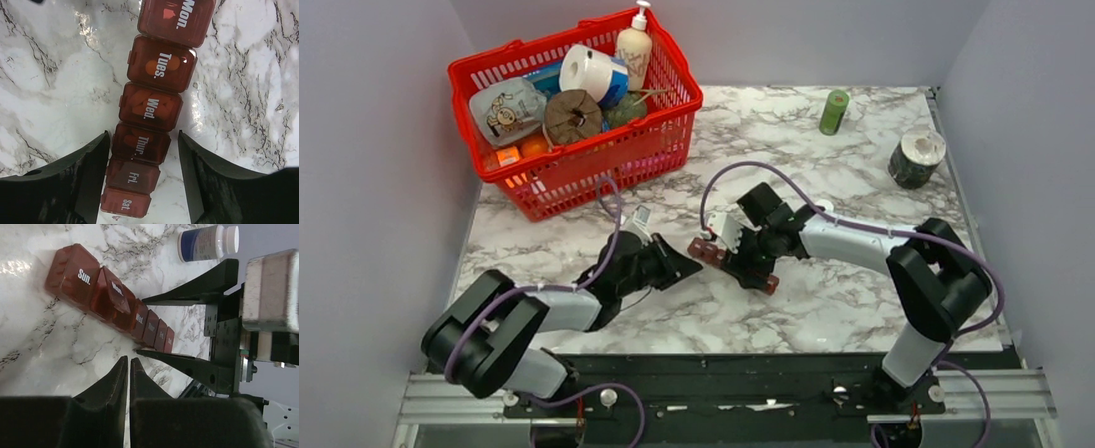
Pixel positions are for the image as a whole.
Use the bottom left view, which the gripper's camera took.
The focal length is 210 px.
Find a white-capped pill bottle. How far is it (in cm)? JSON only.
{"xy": [208, 243], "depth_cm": 31.8}
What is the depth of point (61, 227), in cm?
15.8
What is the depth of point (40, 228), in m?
0.144
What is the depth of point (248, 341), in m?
0.160
